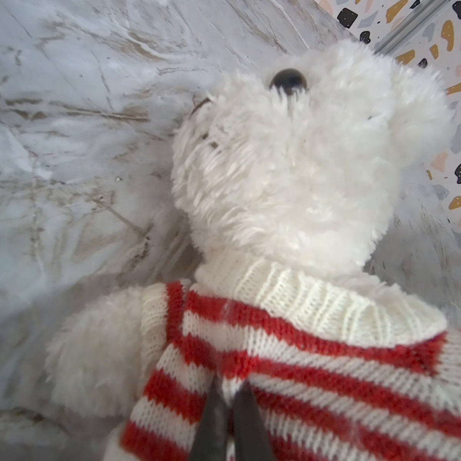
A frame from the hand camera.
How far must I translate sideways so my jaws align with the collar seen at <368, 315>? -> 4.6 centimetres to the right
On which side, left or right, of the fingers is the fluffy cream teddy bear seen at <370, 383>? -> right
